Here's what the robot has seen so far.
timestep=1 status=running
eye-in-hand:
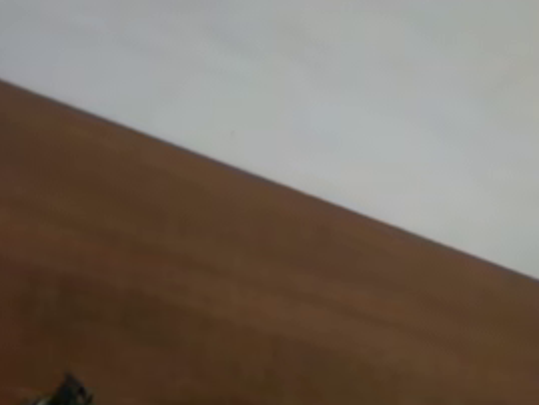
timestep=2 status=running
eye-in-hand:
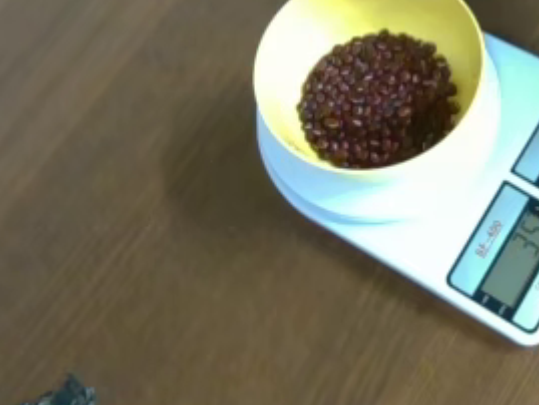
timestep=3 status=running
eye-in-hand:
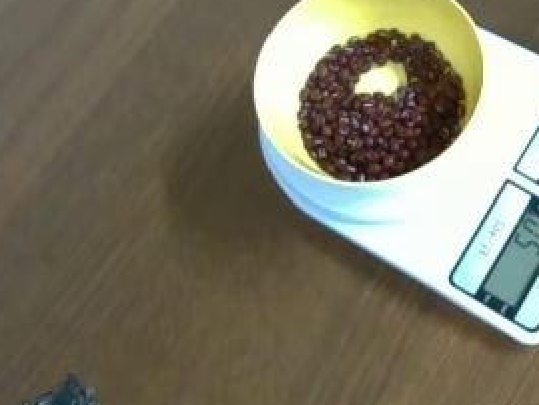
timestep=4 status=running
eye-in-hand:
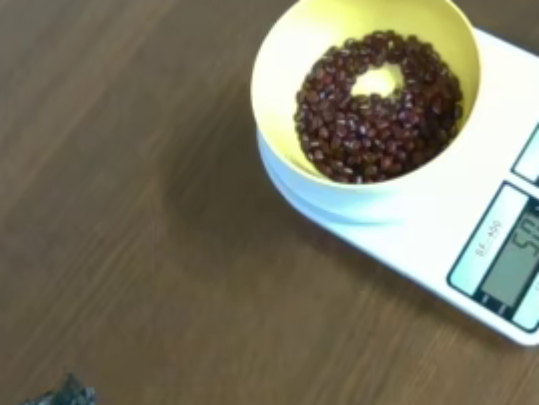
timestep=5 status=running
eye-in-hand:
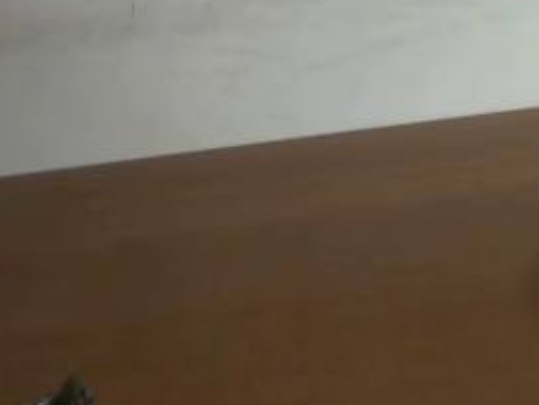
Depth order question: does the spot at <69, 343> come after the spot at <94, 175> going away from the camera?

no

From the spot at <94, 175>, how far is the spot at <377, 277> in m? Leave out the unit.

0.325

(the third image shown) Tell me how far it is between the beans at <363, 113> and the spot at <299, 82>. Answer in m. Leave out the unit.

0.042

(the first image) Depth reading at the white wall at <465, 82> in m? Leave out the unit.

0.481

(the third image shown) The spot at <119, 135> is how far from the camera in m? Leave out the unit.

0.467

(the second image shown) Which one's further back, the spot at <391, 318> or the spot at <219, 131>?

spot at <219, 131>

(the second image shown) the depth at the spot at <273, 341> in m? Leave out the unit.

0.385

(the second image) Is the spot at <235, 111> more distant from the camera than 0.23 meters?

yes

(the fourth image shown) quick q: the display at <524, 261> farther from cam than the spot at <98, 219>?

no

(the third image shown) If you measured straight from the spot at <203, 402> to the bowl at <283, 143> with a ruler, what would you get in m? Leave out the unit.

0.157

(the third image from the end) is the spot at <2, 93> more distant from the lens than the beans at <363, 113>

yes

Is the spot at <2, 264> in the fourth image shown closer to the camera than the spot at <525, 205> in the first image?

yes

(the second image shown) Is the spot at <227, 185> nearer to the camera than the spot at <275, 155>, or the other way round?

spot at <275, 155>

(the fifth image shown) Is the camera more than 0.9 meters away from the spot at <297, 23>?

no

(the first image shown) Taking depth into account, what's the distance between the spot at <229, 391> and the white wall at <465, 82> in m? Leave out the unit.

0.280

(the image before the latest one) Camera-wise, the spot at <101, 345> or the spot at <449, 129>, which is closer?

spot at <449, 129>

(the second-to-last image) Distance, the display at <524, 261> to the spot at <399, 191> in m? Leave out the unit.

0.080

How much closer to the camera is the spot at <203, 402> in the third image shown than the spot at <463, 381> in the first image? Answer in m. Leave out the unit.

0.123

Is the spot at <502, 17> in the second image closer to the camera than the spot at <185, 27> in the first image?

yes

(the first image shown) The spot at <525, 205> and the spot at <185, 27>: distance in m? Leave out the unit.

0.322

